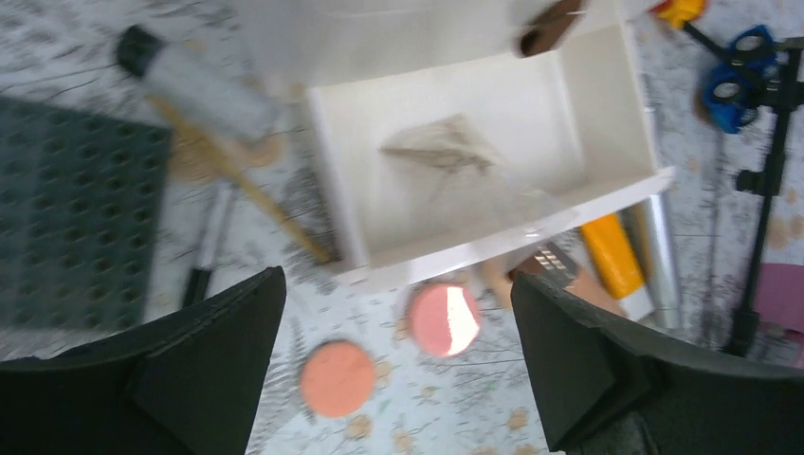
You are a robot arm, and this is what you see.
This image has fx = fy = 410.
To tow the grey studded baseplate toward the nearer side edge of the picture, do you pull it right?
no
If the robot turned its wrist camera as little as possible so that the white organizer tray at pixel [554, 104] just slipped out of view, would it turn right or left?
left
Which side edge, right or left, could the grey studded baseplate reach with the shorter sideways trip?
left
